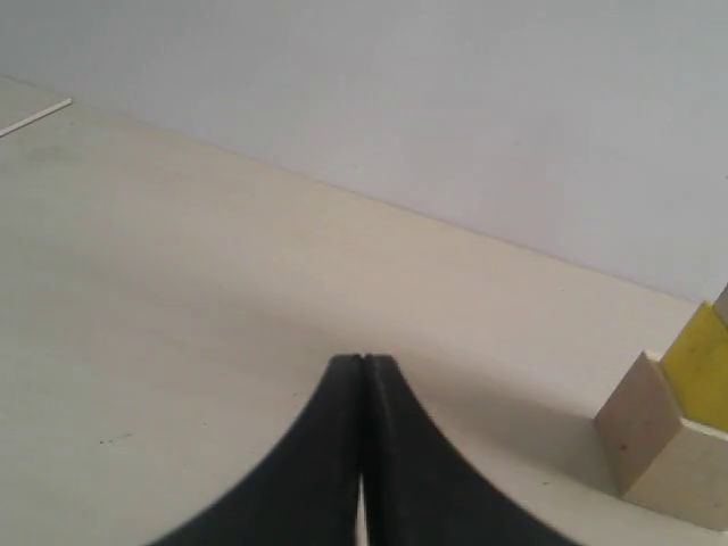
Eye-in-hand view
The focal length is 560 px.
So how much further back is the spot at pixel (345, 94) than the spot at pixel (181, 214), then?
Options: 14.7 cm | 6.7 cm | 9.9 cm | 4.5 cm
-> 9.9 cm
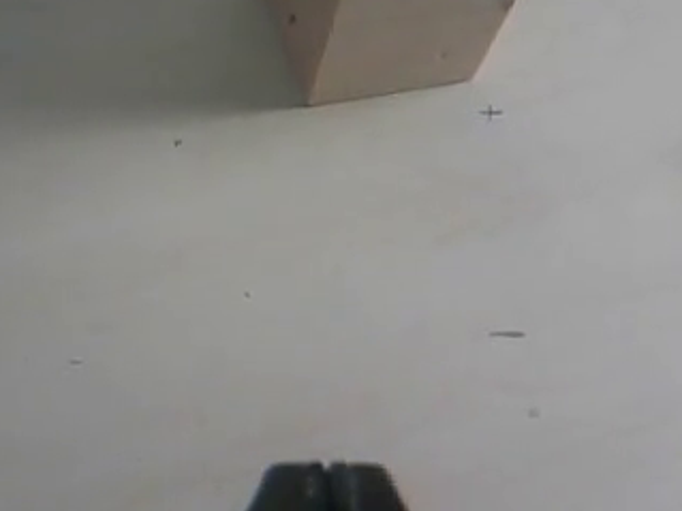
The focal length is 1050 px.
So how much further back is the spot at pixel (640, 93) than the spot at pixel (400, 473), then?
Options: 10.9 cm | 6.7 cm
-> 10.9 cm
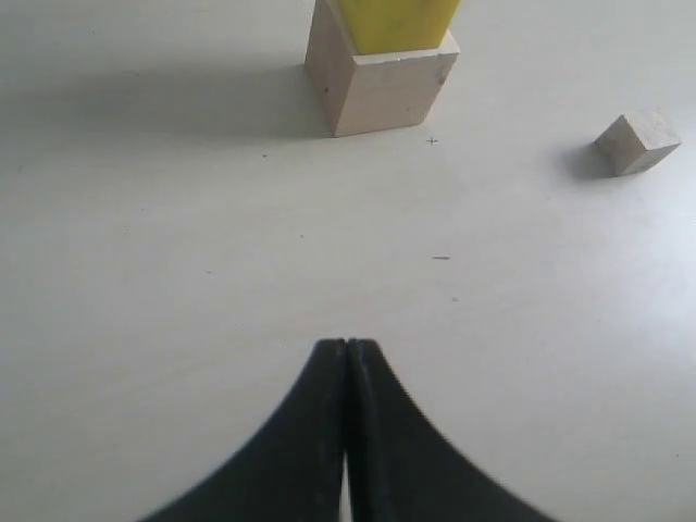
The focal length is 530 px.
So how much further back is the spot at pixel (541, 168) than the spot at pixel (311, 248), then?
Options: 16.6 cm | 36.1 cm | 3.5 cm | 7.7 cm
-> 7.7 cm
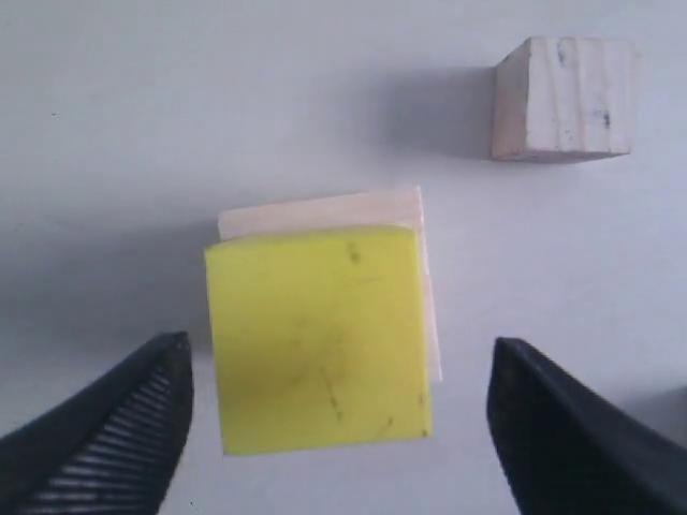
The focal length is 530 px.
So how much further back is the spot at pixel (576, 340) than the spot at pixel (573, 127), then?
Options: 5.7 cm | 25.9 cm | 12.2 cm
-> 5.7 cm
